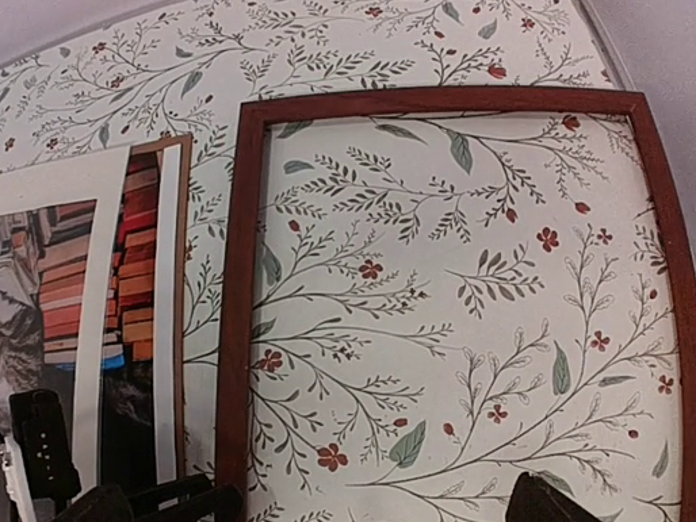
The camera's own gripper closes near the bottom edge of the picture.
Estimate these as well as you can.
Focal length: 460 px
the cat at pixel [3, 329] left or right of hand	left
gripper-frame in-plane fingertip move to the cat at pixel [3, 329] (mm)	left by 279; down by 105
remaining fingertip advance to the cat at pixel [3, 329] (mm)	240
